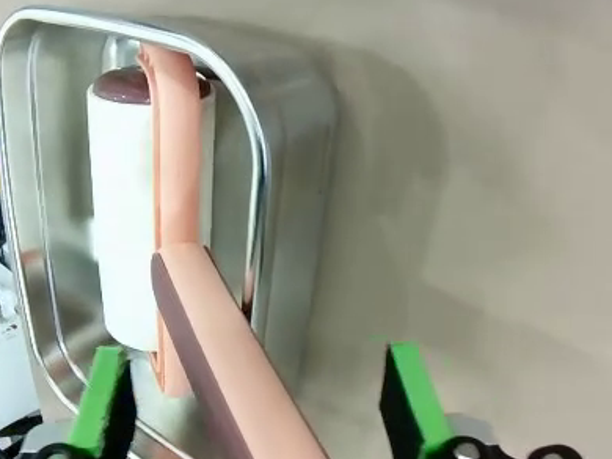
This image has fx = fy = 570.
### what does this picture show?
a gripper with green-tipped fingers is over a metal tray holding a lint roller with a white roll and a peach and brown handle, on a plain beige surface.

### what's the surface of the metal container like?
it's smooth, silvery metal with a shiny rounded rim.

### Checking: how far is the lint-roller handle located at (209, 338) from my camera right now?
The camera is 13.9 cm from the lint-roller handle located at (209, 338).

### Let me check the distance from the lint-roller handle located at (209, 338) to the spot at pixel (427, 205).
I get 8.1 cm.

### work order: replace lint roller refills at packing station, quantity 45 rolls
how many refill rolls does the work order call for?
45 rolls

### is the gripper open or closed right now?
it's open

